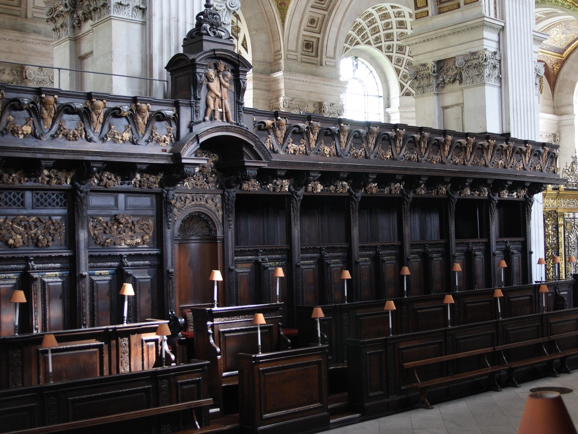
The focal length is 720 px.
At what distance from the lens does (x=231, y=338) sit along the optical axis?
9.54 m

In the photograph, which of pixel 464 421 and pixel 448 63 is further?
pixel 448 63

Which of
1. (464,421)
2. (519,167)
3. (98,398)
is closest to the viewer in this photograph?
(98,398)

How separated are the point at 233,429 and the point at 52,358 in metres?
2.20

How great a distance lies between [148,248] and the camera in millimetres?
10360

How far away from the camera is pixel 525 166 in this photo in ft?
52.0

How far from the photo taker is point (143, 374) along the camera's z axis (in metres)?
7.51

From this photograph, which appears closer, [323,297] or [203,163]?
[203,163]

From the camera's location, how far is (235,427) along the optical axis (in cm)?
827

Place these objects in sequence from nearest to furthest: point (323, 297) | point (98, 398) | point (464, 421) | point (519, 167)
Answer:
point (98, 398), point (464, 421), point (323, 297), point (519, 167)

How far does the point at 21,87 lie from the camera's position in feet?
29.4

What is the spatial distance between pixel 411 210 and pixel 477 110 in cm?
363

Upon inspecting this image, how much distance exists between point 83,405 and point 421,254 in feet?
29.3

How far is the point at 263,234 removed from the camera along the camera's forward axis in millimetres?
12528

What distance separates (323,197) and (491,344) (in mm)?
4077

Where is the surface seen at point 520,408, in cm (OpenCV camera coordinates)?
(310, 256, 949)

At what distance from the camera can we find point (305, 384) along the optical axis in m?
8.57

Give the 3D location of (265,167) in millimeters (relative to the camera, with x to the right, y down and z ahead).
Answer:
(-350, -755, 11164)

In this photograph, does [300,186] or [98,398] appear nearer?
[98,398]

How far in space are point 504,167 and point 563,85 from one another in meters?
22.2

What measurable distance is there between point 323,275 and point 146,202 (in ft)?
12.8

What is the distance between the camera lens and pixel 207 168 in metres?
11.0

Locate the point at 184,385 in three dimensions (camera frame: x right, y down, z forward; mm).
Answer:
(-1104, 1789, 7769)
